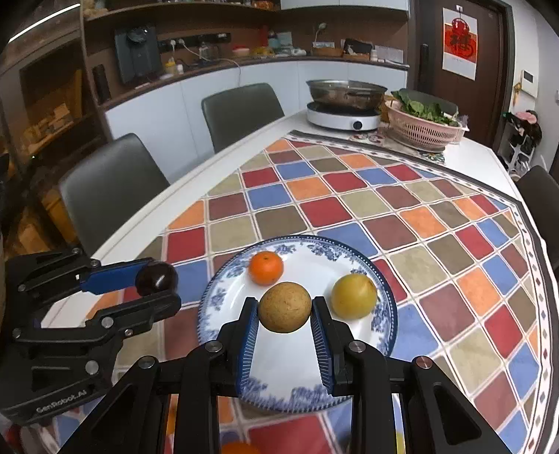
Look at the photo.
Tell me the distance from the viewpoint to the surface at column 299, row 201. 392 millimeters
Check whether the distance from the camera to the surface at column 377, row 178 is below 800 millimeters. Yes
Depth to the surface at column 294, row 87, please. 1623 millimeters
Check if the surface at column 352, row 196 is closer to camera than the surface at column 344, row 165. Yes
